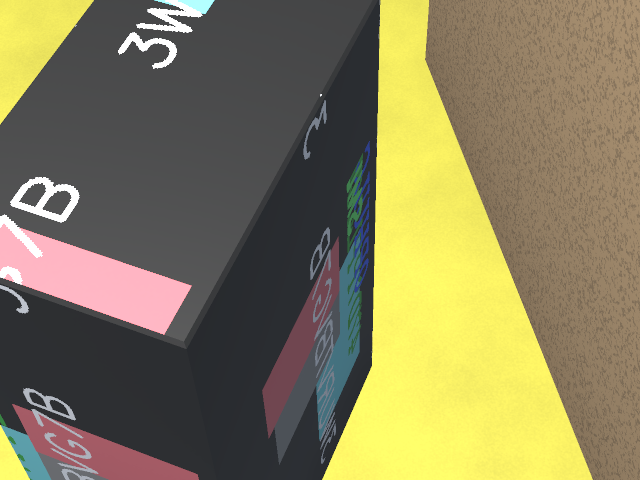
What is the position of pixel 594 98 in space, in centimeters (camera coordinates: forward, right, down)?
(29.0, 6.9, -3.6)

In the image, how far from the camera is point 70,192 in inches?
8.58

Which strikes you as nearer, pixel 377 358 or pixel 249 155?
pixel 249 155

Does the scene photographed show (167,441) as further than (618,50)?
No

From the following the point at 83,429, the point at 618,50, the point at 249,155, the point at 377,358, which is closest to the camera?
the point at 249,155

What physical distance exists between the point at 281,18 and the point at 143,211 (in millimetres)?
57

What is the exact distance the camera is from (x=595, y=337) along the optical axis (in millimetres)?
325

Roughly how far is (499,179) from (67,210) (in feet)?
0.674

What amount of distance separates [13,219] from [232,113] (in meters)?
0.047

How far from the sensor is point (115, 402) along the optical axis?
0.230 m

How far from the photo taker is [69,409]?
0.796 ft

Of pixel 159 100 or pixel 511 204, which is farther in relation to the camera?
pixel 511 204

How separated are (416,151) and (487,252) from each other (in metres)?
0.052

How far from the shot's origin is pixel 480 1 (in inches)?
14.58

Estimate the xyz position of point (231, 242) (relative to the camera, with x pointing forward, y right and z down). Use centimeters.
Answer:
(21.0, -1.6, 0.0)

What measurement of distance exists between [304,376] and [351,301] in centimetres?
3.4

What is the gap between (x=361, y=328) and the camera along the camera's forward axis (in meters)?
0.342

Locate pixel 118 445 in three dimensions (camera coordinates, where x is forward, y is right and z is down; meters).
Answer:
(0.248, -0.043, 0.044)

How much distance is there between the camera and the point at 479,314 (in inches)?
15.34

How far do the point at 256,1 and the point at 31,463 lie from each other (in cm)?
12.5

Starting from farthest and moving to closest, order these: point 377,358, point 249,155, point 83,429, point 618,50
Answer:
1. point 377,358
2. point 618,50
3. point 83,429
4. point 249,155

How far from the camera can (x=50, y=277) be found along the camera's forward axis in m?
0.206

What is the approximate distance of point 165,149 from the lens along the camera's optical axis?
0.733 ft
